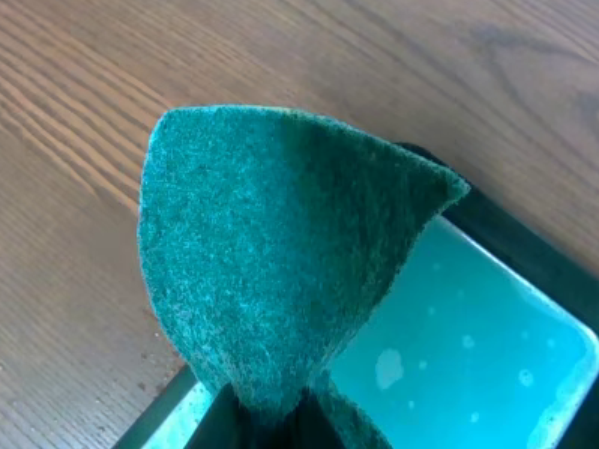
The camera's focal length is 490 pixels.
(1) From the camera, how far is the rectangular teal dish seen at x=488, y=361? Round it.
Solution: 28 cm.
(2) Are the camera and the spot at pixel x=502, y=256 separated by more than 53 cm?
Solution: No.
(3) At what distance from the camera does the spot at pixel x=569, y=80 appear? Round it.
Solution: 36 cm.
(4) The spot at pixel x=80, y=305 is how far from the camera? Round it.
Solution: 27 cm.
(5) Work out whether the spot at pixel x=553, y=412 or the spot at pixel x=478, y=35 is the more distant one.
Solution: The spot at pixel x=478, y=35.
